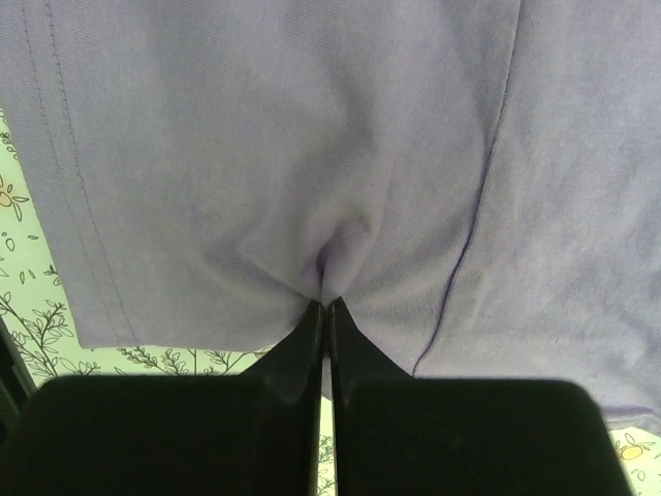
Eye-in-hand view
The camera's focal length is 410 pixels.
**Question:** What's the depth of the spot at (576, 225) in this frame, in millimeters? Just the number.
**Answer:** 132

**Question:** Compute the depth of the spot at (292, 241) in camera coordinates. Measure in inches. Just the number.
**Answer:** 5.4

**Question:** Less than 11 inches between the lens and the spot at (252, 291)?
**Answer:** Yes

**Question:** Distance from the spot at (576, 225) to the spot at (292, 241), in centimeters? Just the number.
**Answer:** 9.4

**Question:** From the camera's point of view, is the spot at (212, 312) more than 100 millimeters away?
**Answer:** Yes

